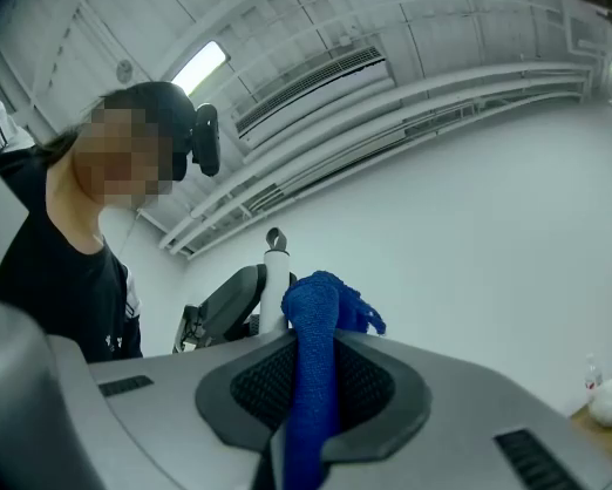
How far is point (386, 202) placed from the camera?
113.5 centimetres

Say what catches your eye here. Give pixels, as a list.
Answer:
- cloth (308, 360)
- handle (277, 237)

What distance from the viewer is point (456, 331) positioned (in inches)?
21.03

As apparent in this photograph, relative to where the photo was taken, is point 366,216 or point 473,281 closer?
point 473,281

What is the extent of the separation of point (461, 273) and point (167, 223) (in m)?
3.225

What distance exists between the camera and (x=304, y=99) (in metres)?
1.110

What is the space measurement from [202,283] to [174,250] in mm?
831

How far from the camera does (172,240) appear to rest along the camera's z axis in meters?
2.293

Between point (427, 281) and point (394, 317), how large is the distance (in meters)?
0.231

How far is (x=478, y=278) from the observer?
22.77 inches

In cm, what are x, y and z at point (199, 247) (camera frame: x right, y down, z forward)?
(-163.5, 4.6, 254.1)

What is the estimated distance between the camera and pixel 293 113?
1.214 metres

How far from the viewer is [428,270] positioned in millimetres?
747

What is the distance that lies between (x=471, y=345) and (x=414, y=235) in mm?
623

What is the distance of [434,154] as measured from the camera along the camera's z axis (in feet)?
3.679

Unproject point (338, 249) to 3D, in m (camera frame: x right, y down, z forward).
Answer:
(0.210, 0.027, 1.144)

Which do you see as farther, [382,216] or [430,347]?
[382,216]

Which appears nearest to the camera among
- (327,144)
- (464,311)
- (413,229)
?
(464,311)
